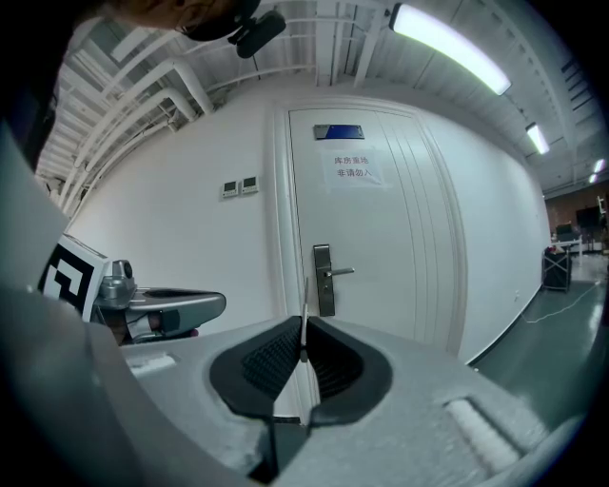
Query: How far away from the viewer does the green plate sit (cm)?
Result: No green plate in view.
Query: Estimate the real-world distance between the spot at [419, 312] and the lock plate at [325, 279]. (Unit: cm)
Result: 54.9 cm.
Query: Can you tell how far the spot at [379, 152] is from the camera (cm)?
Result: 67.2 cm.
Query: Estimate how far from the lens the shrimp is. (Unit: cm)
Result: No shrimp in this image.
